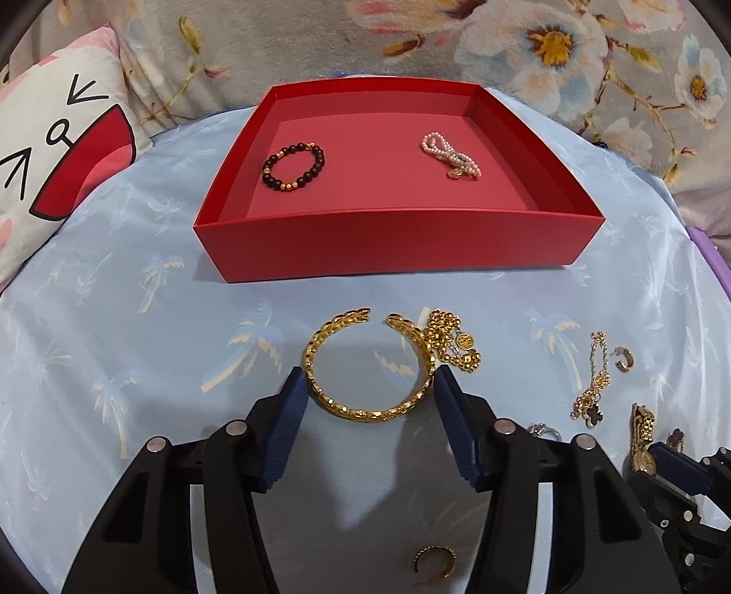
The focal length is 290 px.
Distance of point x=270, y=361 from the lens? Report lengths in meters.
Around 0.132 meters.
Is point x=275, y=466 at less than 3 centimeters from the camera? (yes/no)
No.
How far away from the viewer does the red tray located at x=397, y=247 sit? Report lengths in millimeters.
Around 146 millimeters.
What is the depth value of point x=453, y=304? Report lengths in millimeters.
Around 156 millimeters.
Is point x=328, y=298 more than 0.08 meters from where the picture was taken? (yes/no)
Yes.
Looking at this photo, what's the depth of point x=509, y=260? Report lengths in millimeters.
Around 161 millimeters.
